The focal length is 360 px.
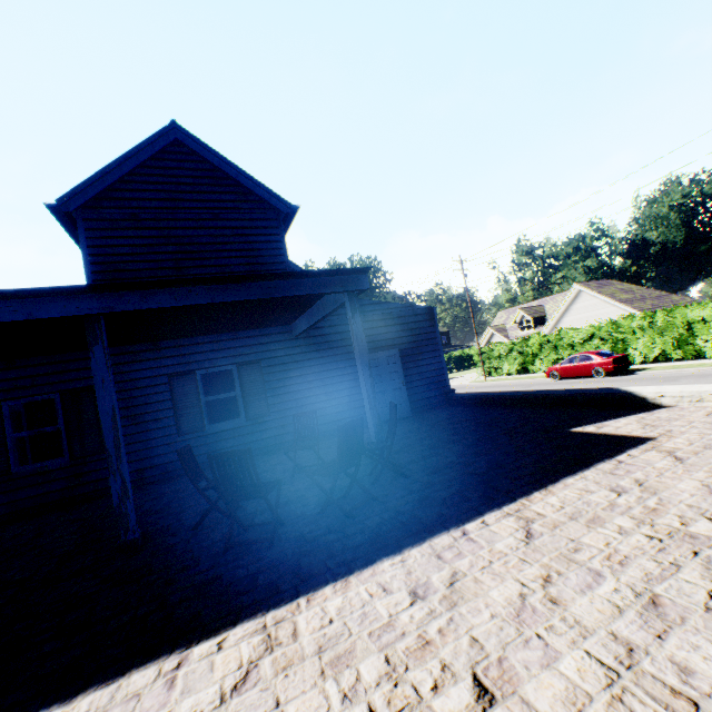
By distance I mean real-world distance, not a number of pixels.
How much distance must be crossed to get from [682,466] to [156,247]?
11400mm

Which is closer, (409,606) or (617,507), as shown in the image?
(409,606)

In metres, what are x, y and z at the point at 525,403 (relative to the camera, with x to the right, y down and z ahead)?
(4.58, 1.28, 9.61)

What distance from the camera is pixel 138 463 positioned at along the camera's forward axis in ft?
29.0

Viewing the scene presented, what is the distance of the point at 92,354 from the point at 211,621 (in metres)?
3.76

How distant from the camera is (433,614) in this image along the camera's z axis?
2439 mm

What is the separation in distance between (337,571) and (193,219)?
9.97 metres

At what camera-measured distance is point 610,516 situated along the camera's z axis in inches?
127

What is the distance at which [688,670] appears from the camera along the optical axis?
5.69ft

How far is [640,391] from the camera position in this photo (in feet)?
23.1

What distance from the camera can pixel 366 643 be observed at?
230 centimetres

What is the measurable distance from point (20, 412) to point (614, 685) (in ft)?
63.9

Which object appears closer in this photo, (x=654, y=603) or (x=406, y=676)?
(x=406, y=676)

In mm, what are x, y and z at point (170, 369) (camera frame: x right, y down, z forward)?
(-4878, 366, 9375)

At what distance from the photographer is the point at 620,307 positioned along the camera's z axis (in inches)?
1308

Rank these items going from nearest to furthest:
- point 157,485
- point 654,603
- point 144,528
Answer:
point 654,603 → point 144,528 → point 157,485

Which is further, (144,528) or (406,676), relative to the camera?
(144,528)

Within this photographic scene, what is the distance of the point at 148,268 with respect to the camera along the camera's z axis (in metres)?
9.45

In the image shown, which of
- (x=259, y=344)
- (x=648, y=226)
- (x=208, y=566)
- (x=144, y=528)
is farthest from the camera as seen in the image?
(x=648, y=226)

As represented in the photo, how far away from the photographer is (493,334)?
4769 centimetres

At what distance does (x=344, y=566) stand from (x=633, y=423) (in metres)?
5.53

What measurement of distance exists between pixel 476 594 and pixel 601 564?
0.96 m

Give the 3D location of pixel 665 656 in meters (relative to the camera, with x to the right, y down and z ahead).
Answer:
(1.59, 1.54, 1.82)
